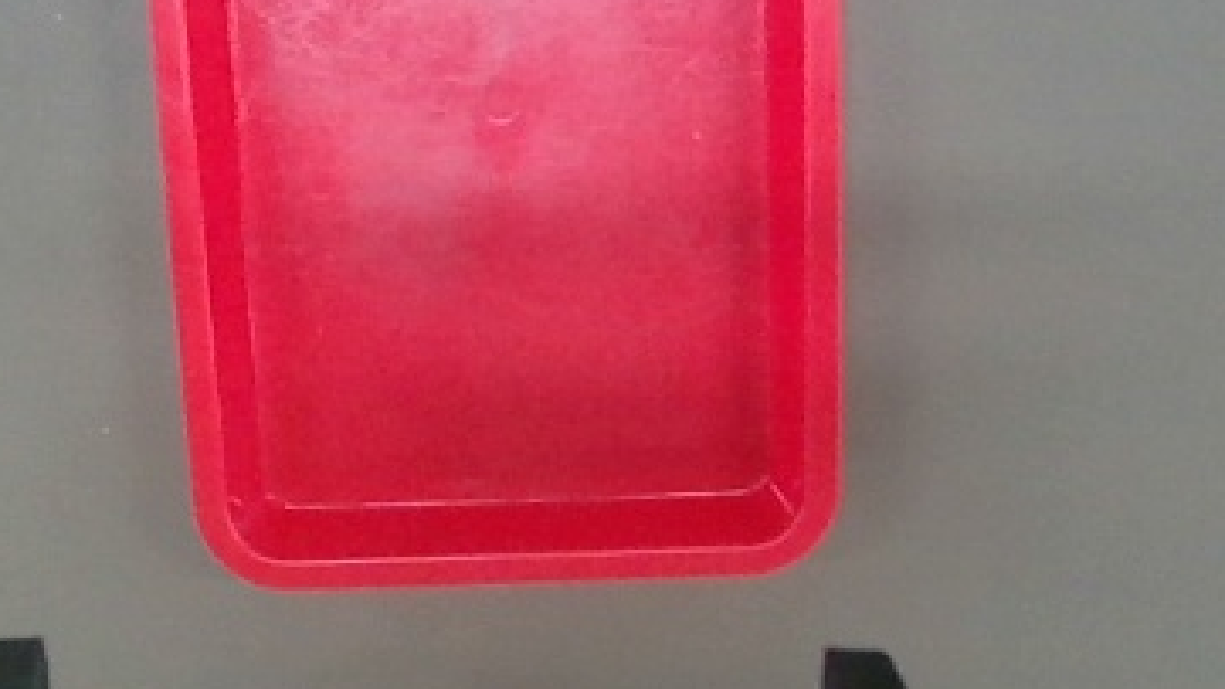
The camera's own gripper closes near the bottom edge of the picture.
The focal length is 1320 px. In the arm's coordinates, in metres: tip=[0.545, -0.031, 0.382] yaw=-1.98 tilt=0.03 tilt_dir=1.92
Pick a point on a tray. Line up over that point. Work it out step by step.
Tray: pixel (493, 157)
Spot straight below the gripper: (519, 217)
Error right in the image ≈ -0.010 m
Error up in the image ≈ 0.025 m
Image right, in the arm's axes = (cos(yaw), sin(yaw)) = (cos(-1.98), sin(-1.98)) = (-0.398, -0.917)
Image up, in the arm's axes = (-sin(yaw), cos(yaw)) = (0.917, -0.398)
Move = error right · image right + error up · image up = -0.010 · (-0.398, -0.917) + 0.025 · (0.917, -0.398) = (0.027, -0.001) m
Target = tip + move = (0.545, -0.031) + (0.027, -0.001) = (0.572, -0.032) m
Distance to move = √(0.027² + (-0.001)²) = 0.027 m
Lined up already (within 0.02 m)? 0.027 ≥ 0.02, so no
